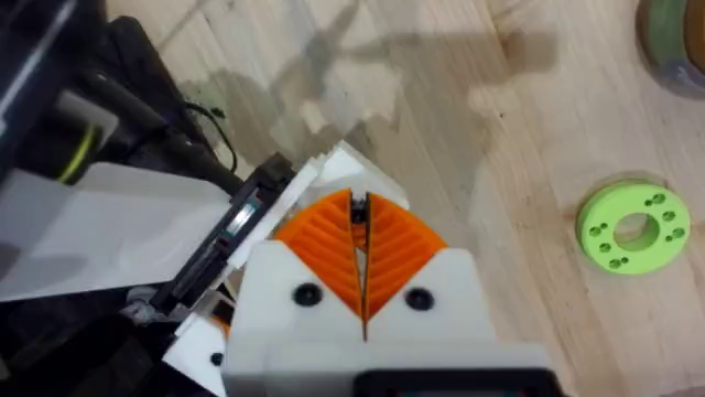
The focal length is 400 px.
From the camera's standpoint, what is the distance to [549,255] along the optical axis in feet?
1.312

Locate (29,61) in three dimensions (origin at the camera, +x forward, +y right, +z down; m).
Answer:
(0.091, -0.075, -0.030)

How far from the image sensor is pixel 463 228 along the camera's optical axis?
403mm

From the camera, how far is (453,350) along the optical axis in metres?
0.105

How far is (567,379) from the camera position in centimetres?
44.1

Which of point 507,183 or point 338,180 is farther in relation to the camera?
point 507,183

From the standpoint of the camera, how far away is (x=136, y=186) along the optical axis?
0.530 feet

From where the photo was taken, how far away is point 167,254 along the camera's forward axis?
0.198m

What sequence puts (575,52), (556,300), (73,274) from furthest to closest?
(556,300), (575,52), (73,274)

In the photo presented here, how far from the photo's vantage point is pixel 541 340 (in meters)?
0.431

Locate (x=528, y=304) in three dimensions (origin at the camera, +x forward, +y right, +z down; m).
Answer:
(0.420, 0.178, 0.117)

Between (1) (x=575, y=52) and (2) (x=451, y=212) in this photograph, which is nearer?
(1) (x=575, y=52)

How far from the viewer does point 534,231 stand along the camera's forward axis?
1.293ft

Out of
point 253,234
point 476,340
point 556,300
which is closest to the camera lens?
point 476,340

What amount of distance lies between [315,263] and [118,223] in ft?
0.274

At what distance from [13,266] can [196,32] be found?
11.82 inches

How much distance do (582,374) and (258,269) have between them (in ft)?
1.461

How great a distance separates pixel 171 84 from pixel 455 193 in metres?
0.295

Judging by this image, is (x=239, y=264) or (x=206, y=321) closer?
(x=239, y=264)

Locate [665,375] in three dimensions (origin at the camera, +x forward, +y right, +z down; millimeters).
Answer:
(425, 326, 193)

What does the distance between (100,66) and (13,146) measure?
346mm

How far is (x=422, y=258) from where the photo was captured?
14.0 centimetres

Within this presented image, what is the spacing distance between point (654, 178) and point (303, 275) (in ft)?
1.219
